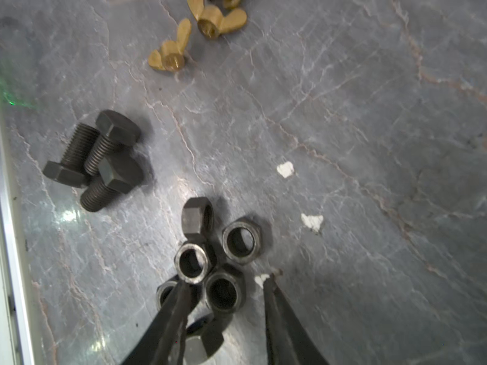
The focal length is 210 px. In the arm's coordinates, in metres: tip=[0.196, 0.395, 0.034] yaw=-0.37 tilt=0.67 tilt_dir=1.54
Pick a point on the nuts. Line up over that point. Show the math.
Nuts: at (210, 262)
Spot straight below the gripper: (227, 286)
Error right in the image ≈ -0.010 m
Error up in the image ≈ 0.010 m
Image right, in the arm's axes = (cos(yaw), sin(yaw)) = (cos(-0.37), sin(-0.37)) = (0.932, -0.362)
Image up, in the arm's axes = (-sin(yaw), cos(yaw)) = (0.362, 0.932)
Move = error right × image right + error up × image up = -0.010 × (0.932, -0.362) + 0.010 × (0.362, 0.932) = (-0.006, 0.013) m
New position = tip + move = (0.196, 0.395) + (-0.006, 0.013) = (0.190, 0.408) m
Length of the move = √((-0.006)² + 0.013²) = 0.014 m
Lined up already (within 0.02 m)? 0.014 < 0.02, so yes
